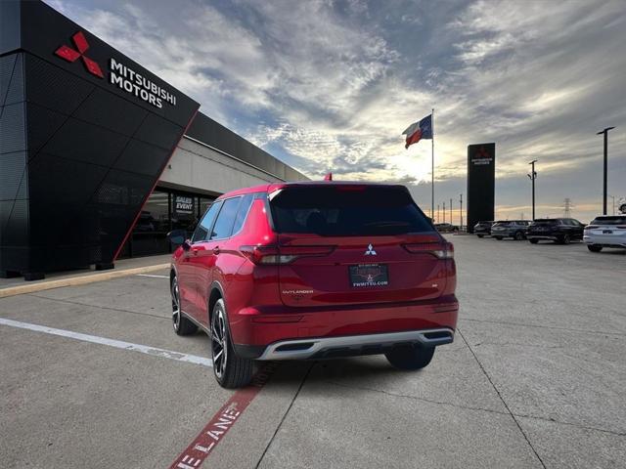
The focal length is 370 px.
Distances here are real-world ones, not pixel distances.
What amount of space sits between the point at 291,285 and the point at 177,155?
15332mm

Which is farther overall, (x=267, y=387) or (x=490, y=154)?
(x=490, y=154)

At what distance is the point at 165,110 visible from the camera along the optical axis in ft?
44.8

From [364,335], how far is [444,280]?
82 cm

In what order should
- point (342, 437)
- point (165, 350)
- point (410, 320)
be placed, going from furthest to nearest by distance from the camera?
point (165, 350) → point (410, 320) → point (342, 437)

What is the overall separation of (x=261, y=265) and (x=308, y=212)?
581 mm

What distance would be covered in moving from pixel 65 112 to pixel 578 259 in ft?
57.1

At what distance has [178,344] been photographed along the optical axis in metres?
4.38

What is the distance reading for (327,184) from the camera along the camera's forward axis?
9.97 feet

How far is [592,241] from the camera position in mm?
15789

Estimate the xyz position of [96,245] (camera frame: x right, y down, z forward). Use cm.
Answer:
(-647, 34, 1100)

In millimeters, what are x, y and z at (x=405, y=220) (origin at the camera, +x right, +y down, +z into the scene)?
(768, -118, 3062)

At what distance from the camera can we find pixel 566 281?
8.67 m

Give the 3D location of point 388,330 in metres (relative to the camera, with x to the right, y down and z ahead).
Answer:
(0.58, 0.74, 2.82)

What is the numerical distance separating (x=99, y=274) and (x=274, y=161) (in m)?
23.8

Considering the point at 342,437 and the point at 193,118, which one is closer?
the point at 342,437

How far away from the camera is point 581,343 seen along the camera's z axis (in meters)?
4.23

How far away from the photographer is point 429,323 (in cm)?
293

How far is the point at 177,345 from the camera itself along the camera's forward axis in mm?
4344

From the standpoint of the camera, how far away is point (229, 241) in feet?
10.7

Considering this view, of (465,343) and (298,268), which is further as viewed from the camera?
(465,343)

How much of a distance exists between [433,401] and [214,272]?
2.13 meters

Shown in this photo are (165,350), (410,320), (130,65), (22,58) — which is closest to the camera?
(410,320)
